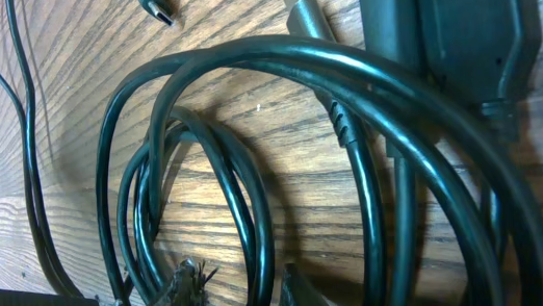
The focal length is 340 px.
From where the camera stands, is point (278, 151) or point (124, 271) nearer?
point (278, 151)

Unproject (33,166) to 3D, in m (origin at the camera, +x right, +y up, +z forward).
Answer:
(-0.166, -0.009, 0.221)

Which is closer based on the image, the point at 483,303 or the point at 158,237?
the point at 483,303

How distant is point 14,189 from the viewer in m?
0.286

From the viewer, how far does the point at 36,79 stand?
0.216 m

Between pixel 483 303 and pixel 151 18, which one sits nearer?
pixel 483 303

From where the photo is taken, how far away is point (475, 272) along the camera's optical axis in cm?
6.5

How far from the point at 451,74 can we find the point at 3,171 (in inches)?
14.75

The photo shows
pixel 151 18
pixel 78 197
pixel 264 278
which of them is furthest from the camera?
pixel 78 197

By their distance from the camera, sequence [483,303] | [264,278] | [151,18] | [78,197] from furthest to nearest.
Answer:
[78,197] > [151,18] > [264,278] > [483,303]

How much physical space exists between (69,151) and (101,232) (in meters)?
0.076

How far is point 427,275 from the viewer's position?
0.266ft

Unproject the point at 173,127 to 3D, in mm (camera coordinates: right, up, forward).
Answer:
(-35, 9, 119)

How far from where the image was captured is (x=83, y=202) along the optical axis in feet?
0.635

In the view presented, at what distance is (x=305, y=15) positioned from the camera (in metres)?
0.085

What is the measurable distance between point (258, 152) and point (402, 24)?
0.054 meters

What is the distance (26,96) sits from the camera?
0.232 metres

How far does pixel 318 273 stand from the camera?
3.90 inches

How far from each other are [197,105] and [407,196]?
77 mm

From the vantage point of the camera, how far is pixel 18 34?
0.225 meters

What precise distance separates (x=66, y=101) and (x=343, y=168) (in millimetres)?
177

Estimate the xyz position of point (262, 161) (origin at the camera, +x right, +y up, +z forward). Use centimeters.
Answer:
(-0.3, -0.3, 10.6)

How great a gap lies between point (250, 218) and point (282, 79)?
4.2 cm
